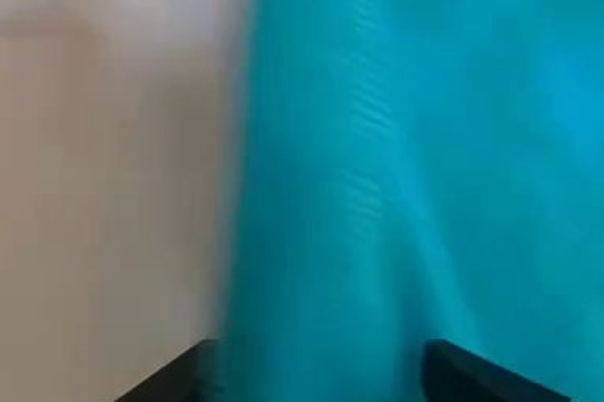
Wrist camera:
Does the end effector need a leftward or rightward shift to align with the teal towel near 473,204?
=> right
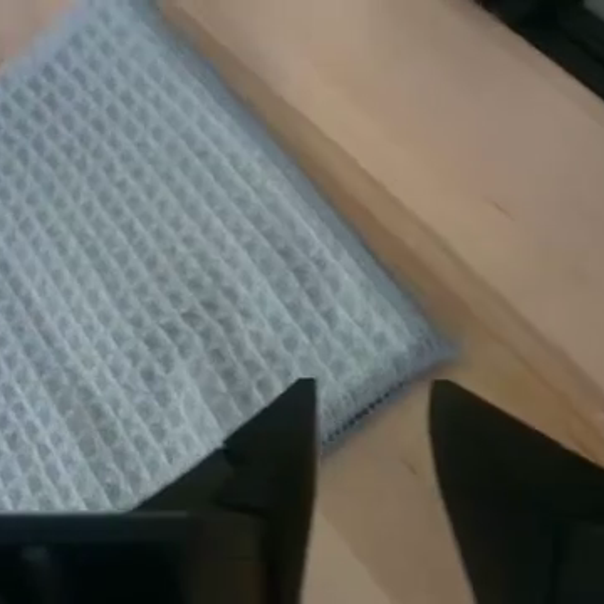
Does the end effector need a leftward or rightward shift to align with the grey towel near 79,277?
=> left
